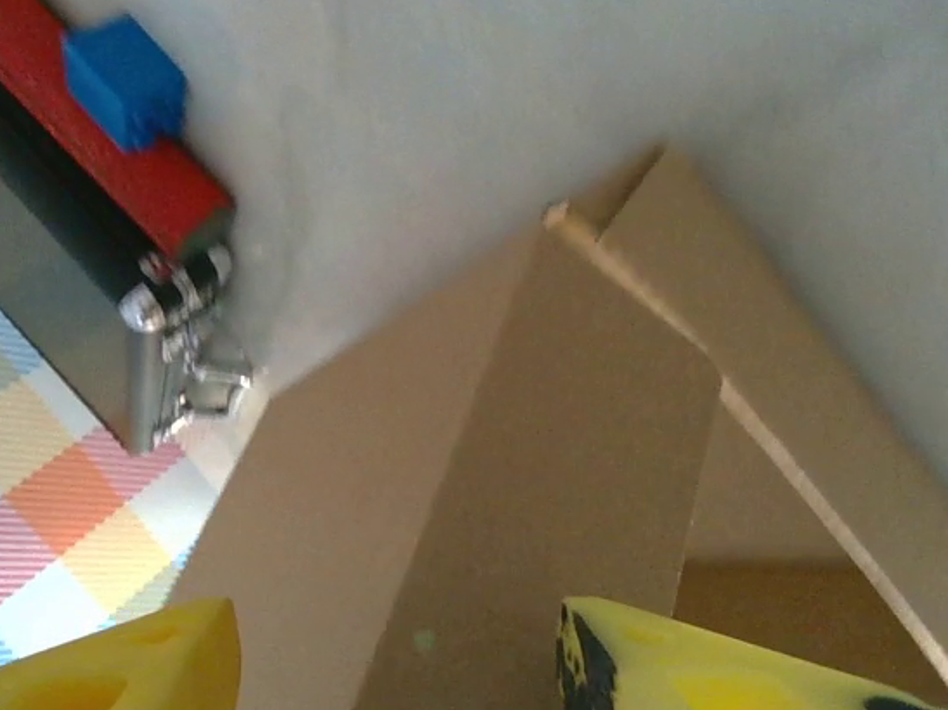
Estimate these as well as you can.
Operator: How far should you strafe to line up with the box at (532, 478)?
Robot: Right by 0.9 inches.
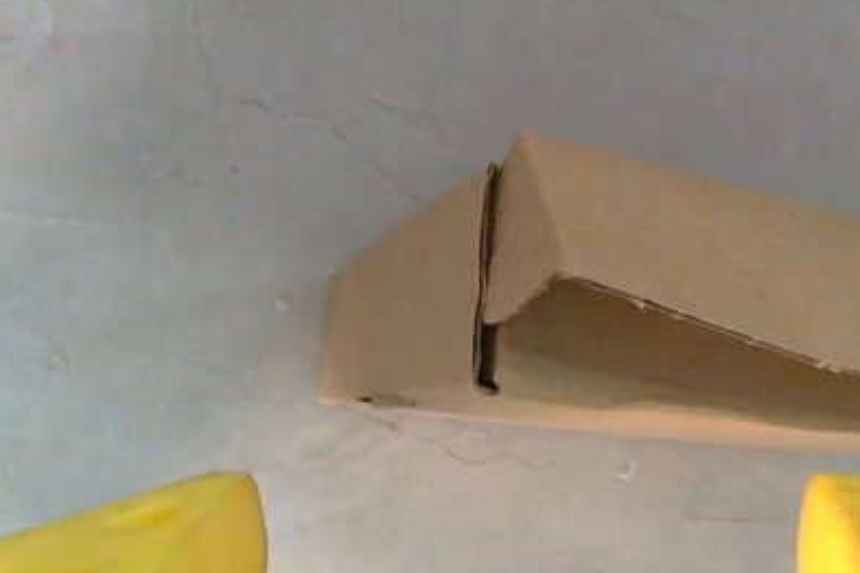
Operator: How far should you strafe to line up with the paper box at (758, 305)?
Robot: Right by 1.6 inches.
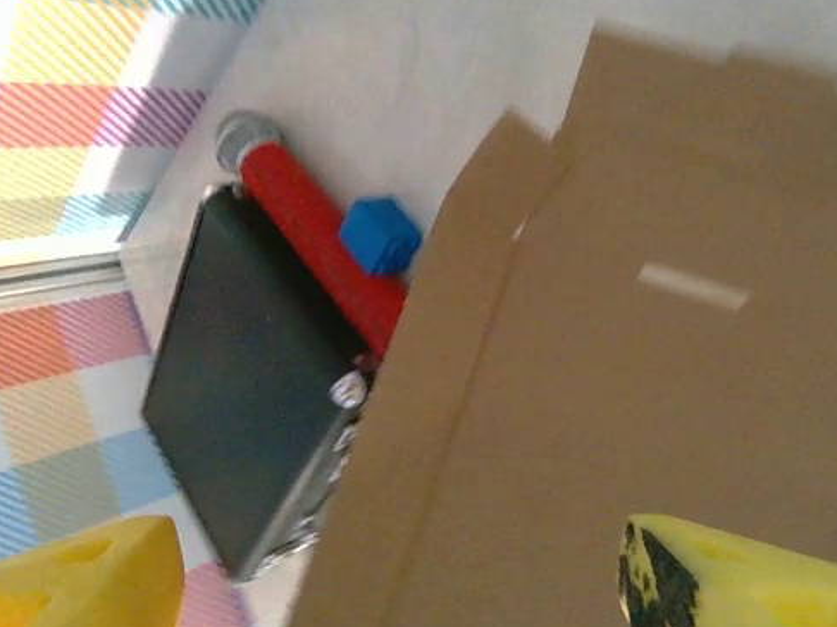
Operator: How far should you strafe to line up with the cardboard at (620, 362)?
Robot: Right by 3.3 inches.
